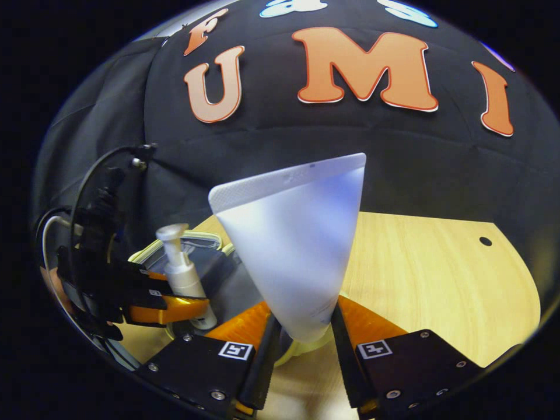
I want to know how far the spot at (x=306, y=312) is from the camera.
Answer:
0.092 m.
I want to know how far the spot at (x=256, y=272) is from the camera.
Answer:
0.074 m.
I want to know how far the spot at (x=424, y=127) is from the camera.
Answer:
0.321 m.
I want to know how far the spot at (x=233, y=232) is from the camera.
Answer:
0.063 m.
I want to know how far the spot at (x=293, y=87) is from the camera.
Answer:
0.393 m.
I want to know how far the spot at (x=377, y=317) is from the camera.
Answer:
0.088 m.
